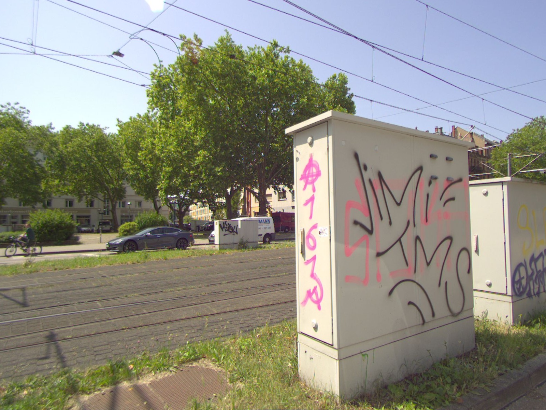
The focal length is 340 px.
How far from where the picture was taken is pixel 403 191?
302 centimetres

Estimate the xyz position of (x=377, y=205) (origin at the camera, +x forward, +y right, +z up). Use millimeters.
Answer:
(2791, 869, -5)

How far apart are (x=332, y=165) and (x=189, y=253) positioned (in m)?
11.7

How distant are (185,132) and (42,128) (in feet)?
81.4

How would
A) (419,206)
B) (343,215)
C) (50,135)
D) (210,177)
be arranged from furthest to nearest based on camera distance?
(50,135)
(210,177)
(419,206)
(343,215)

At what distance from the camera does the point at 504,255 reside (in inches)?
163

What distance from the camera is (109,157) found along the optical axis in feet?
187

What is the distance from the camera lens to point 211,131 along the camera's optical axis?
29.9m

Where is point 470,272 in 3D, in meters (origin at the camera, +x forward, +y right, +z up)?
(4.41, 2.61, -0.86)

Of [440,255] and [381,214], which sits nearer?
[381,214]

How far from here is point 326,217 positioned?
2.53 m

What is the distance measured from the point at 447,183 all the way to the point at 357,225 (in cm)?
140

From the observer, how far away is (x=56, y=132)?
5106 cm

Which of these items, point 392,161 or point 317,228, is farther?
point 392,161

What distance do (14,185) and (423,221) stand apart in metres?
52.8

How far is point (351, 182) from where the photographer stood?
264cm

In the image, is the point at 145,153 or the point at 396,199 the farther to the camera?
the point at 145,153

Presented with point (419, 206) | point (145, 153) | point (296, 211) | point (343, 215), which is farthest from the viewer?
point (145, 153)

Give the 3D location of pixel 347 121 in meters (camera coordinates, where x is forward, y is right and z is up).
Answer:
(2.66, 0.60, 0.63)

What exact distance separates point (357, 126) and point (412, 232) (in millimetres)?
1139

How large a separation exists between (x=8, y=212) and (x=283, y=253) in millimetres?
66627

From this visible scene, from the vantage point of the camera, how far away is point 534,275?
14.9 feet

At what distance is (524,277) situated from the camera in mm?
4373
